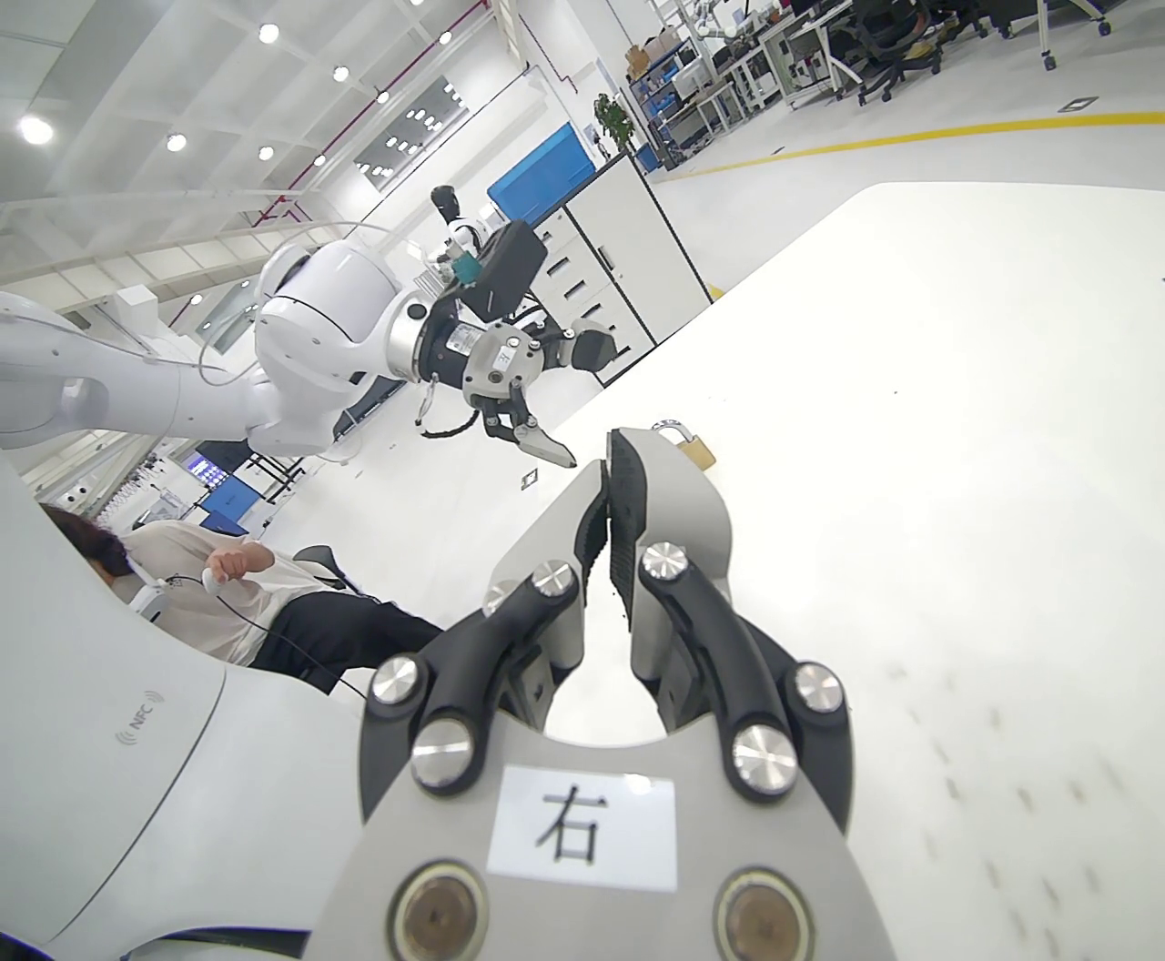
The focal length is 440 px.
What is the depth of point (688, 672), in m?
0.08
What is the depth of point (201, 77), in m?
3.19
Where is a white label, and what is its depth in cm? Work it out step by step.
Pixel: (560, 825)
Endpoints: (495, 821), (675, 835)
Span in pixels = √((675 - 495)² + (835 - 821)²) = 181 px
Actual span ≈ 2.2 cm
Depth = focal length · actual span / span in pixels = 440 · 2.2 / 181 = 5.3 cm
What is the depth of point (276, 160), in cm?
484.6
